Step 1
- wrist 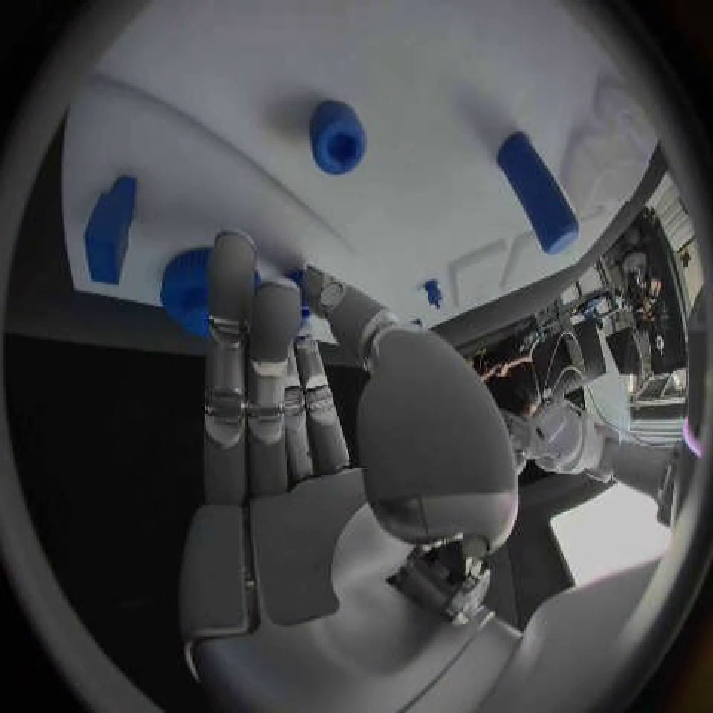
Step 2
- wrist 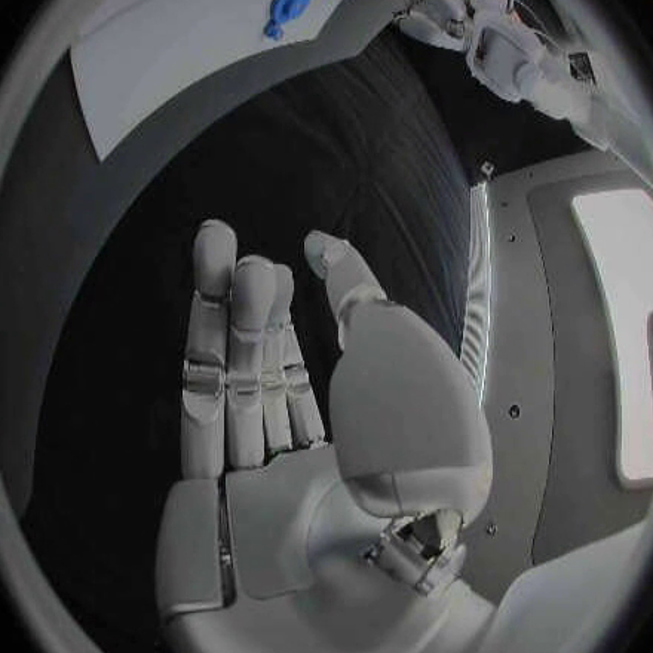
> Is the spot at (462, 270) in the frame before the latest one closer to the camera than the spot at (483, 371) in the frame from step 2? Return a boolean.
True
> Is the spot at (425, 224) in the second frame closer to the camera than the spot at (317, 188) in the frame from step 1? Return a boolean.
False
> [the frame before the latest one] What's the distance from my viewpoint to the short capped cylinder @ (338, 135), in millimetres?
Approximately 37 mm
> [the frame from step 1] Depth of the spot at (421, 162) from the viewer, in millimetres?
Approximately 62 mm
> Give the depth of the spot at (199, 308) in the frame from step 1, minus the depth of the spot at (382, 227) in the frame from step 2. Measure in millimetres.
-785 mm
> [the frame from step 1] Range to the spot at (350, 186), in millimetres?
Approximately 69 mm
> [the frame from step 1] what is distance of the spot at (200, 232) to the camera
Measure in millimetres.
Approximately 71 mm
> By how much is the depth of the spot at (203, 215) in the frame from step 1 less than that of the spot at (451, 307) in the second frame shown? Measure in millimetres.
1182 mm
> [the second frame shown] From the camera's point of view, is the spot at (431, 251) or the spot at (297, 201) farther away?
The spot at (431, 251)
